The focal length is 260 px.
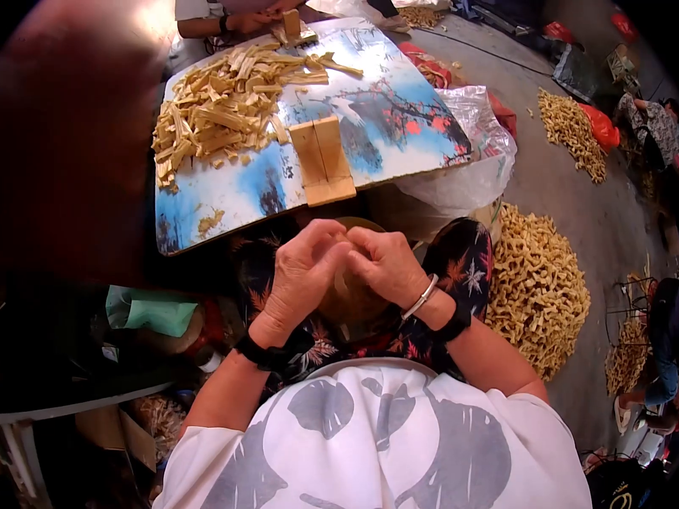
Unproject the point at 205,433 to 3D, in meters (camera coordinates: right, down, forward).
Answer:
(-0.150, 0.200, 0.215)

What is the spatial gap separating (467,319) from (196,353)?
77.7 cm

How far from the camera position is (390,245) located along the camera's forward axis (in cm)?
29.5

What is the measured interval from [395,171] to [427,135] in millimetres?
105

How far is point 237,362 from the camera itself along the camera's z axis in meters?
0.268

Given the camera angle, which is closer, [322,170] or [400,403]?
[400,403]

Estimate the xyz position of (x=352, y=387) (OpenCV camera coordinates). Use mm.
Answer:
(16, 144, 258)

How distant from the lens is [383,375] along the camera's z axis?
0.308 metres

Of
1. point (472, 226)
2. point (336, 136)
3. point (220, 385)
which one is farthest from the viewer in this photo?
point (472, 226)

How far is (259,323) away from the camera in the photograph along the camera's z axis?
27.9 cm

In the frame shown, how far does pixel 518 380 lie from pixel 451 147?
14.84 inches

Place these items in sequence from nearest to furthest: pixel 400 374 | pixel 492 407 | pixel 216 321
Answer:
pixel 492 407
pixel 400 374
pixel 216 321

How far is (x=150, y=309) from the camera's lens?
0.526 meters

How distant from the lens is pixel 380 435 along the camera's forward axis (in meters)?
0.206

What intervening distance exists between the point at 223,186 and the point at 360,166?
0.231 m

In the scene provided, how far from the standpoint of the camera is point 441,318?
0.280 meters

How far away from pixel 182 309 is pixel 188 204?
0.372 meters

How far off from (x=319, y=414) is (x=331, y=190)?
0.969 ft

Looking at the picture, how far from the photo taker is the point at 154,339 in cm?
68.5

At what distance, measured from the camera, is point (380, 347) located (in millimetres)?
546

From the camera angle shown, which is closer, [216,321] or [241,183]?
[241,183]

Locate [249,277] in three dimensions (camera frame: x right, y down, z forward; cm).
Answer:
(-14.7, 3.7, 40.7)

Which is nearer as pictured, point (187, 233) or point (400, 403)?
point (400, 403)
